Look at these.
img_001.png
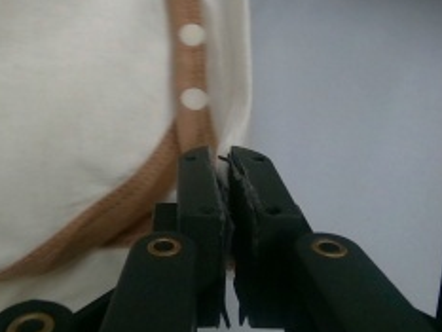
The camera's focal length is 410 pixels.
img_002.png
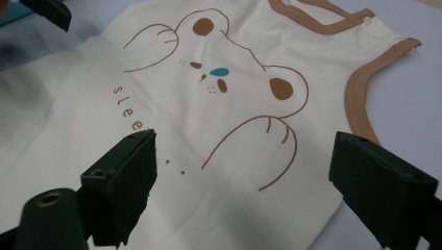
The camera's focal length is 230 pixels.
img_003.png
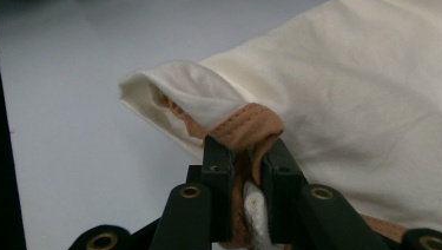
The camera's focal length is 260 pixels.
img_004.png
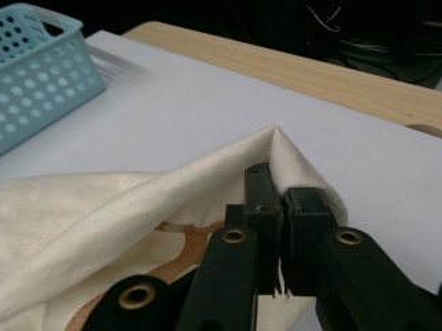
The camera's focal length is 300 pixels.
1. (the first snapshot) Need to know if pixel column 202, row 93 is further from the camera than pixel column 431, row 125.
No.
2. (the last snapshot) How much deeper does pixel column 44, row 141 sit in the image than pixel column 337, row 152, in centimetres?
Approx. 10.9 cm.
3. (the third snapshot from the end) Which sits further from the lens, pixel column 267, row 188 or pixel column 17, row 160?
Pixel column 17, row 160.
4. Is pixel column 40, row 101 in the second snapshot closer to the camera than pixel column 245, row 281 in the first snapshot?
No.
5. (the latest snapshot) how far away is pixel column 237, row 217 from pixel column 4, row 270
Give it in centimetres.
Approx. 24.5 cm.
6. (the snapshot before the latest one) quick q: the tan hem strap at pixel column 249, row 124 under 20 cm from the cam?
Yes.
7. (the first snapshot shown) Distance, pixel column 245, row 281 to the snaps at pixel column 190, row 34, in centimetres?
Approx. 11.3 cm.
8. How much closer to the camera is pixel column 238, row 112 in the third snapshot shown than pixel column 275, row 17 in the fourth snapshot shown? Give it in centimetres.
117.6 cm.
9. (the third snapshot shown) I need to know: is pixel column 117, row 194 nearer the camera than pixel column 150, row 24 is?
Yes.
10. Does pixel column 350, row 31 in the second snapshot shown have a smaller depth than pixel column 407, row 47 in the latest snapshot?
Yes.
